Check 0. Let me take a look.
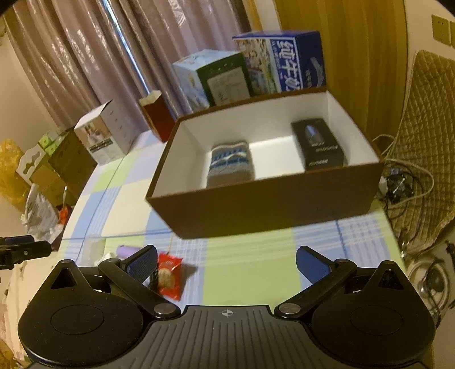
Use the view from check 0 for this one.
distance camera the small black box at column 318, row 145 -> 0.367 meters.
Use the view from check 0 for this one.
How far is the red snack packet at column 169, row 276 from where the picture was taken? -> 0.306 meters.
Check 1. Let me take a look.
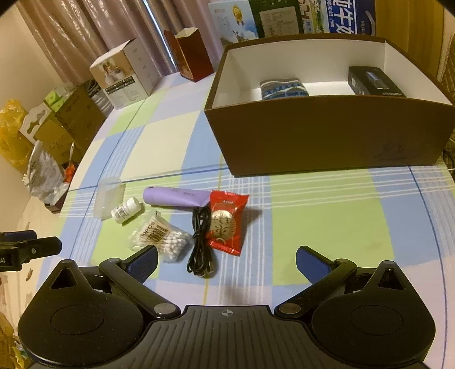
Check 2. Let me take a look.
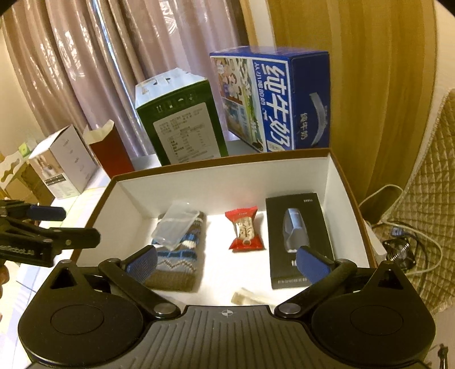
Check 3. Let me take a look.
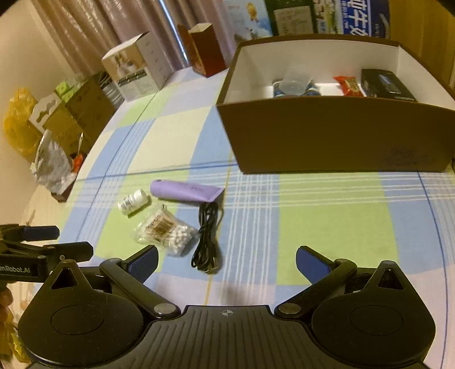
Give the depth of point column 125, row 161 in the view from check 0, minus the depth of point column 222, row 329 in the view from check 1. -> 0.604 meters.
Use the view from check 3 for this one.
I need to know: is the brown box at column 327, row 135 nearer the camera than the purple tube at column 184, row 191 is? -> Yes.
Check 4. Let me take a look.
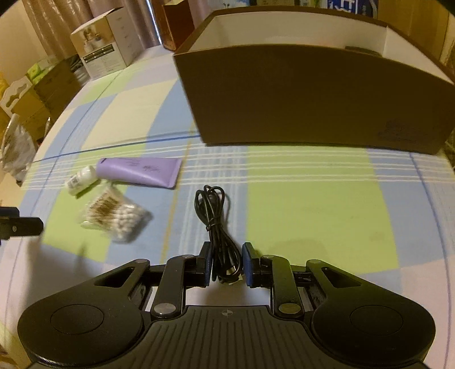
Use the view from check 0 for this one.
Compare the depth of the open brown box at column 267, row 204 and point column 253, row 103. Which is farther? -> Point column 253, row 103.
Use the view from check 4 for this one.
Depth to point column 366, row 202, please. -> 0.183 meters.
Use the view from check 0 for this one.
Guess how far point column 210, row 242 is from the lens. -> 0.368 meters.
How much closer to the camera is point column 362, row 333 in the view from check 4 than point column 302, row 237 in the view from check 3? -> 0.193 meters.
